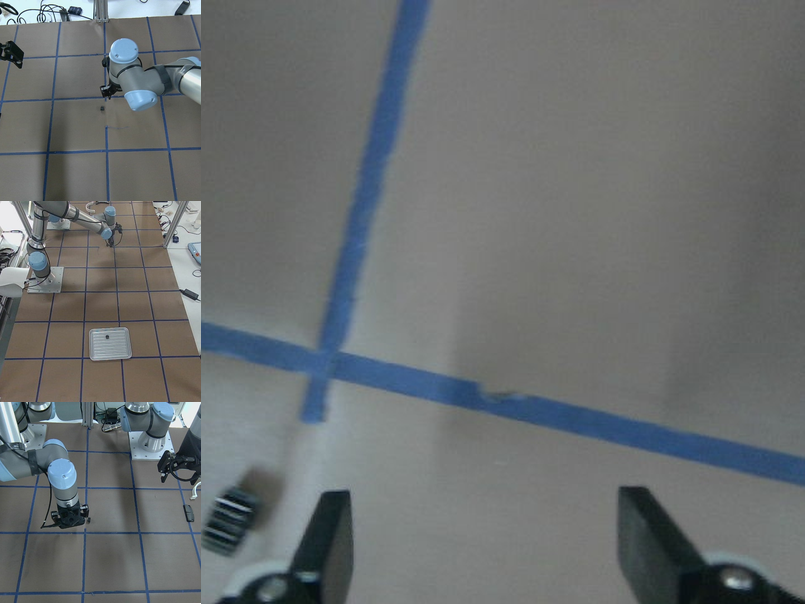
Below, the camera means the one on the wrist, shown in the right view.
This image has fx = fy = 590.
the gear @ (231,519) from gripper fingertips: 10.0 centimetres
